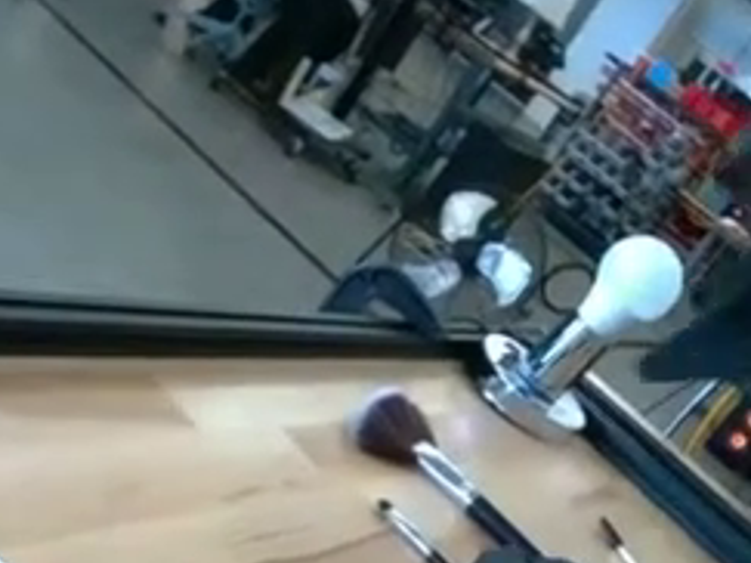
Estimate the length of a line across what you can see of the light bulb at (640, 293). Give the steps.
Real span ~ 5.6 cm
Edges: (598, 272), (670, 308)
Span in pixels = sqrt((670 - 598)**2 + (308 - 272)**2) = 80 px
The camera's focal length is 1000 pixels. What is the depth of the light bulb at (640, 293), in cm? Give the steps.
Distance = focal length * real span / span in pixels = 1000 * 5.6 / 80 = 70.0 cm
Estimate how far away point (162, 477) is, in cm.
32.2
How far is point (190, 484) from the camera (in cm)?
32.9
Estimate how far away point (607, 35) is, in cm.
344.2
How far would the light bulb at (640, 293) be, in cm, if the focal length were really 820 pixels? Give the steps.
Distance = focal length * real span / span in pixels = 820 * 5.6 / 80 = 57.4 cm
